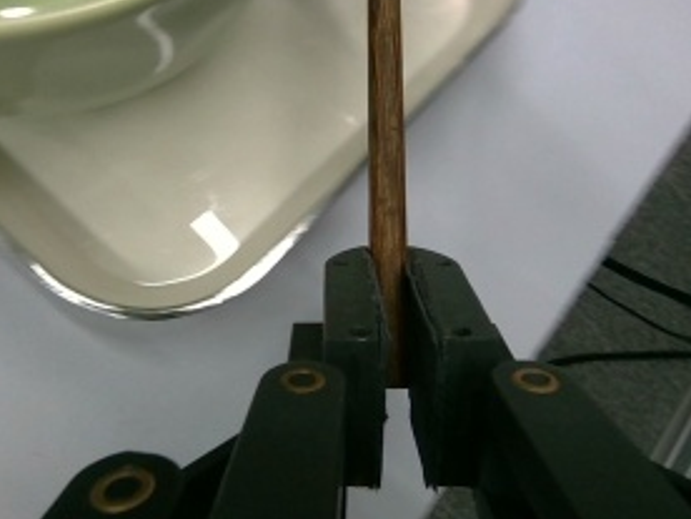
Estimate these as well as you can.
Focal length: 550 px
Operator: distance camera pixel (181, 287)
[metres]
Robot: I'd estimate 0.122 m.
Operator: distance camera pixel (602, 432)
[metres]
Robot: I'd estimate 0.061 m.
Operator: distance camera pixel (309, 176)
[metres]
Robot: I'd estimate 0.137 m.
